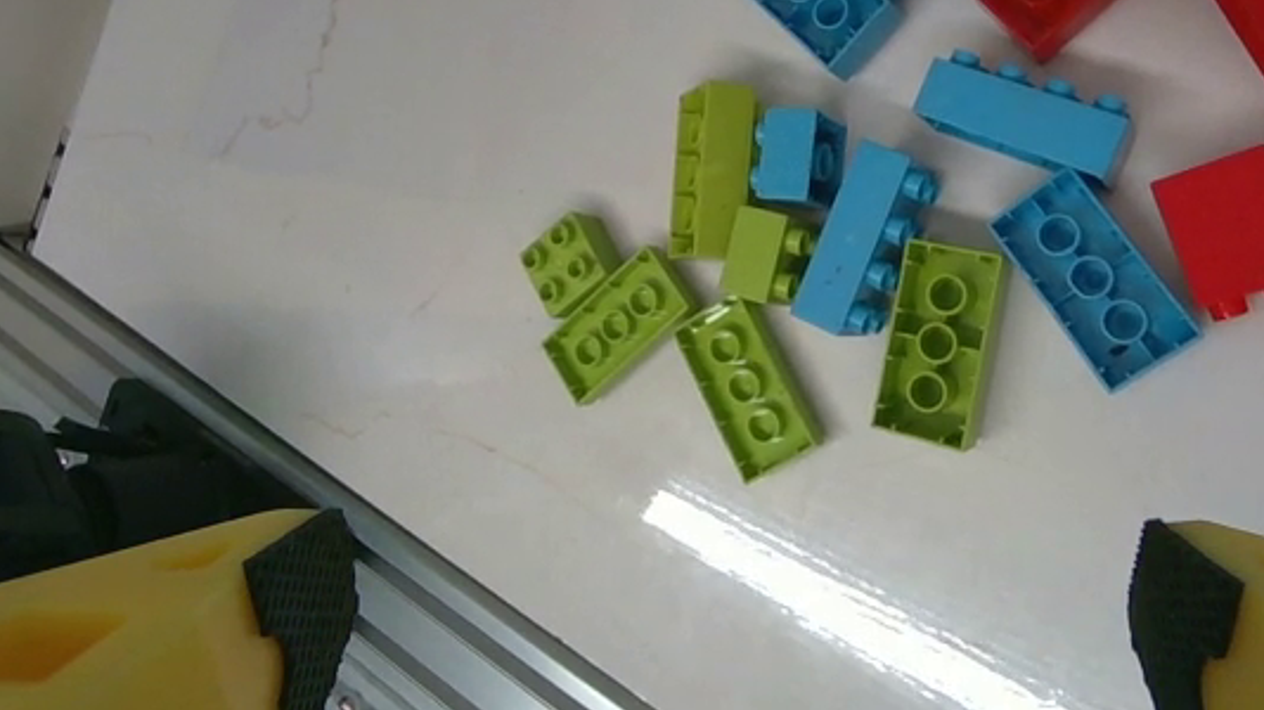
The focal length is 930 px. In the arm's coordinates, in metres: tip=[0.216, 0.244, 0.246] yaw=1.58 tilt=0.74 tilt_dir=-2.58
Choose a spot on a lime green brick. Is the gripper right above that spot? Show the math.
Lime green brick: at (642, 299)
Spot straight below the gripper: (1050, 423)
Error right in the picture ≈ -0.151 m
Error up in the picture ≈ 0.044 m
Picture right, in the arm's axes = (cos(yaw), sin(yaw)) = (cos(1.58), sin(1.58)) = (-0.009, 1.000)
Picture up, in the arm's axes = (-sin(yaw), cos(yaw)) = (-1.000, -0.009)
Move = error right × picture right + error up × picture up = -0.151 × (-0.009, 1.000) + 0.044 × (-1.000, -0.009) = (-0.043, -0.151) m
New position = tip + move = (0.216, 0.244) + (-0.043, -0.151) = (0.173, 0.093) m
Distance to move = √((-0.043)² + (-0.151)²) = 0.157 m
Lined up (within 0.02 m)? 0.157 ≥ 0.02, so no
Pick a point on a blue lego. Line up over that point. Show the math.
Blue lego: at (1099, 287)
Spot straight below the gripper: (1050, 423)
Error right in the picture ≈ 0.018 m
Error up in the picture ≈ 0.043 m
Picture right, in the arm's axes = (cos(yaw), sin(yaw)) = (cos(1.58), sin(1.58)) = (-0.009, 1.000)
Picture up, in the arm's axes = (-sin(yaw), cos(yaw)) = (-1.000, -0.009)
Move = error right × picture right + error up × picture up = 0.018 × (-0.009, 1.000) + 0.043 × (-1.000, -0.009) = (-0.043, 0.018) m
New position = tip + move = (0.216, 0.244) + (-0.043, 0.018) = (0.173, 0.262) m
Distance to move = √((-0.043)² + 0.018²) = 0.047 m
Lined up already (within 0.02 m)? 0.047 ≥ 0.02, so no
